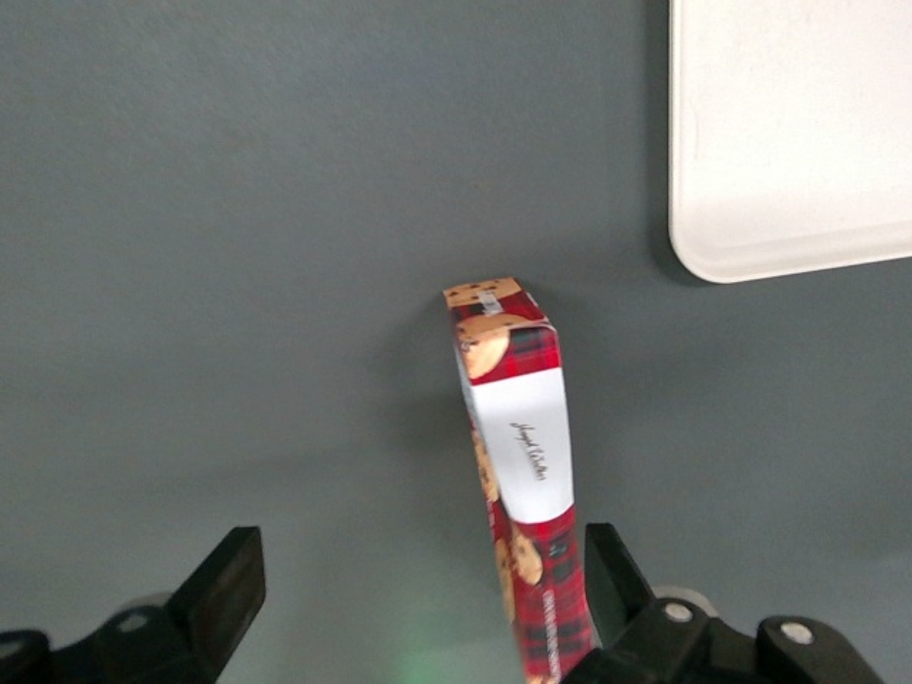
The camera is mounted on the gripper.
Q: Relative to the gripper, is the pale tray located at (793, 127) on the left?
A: no
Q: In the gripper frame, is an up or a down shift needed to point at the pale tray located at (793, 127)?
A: up
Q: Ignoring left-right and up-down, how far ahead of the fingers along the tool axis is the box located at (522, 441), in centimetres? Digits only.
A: 7.2
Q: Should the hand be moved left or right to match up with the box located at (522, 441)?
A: right
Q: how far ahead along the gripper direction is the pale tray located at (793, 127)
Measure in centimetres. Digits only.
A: 14.3
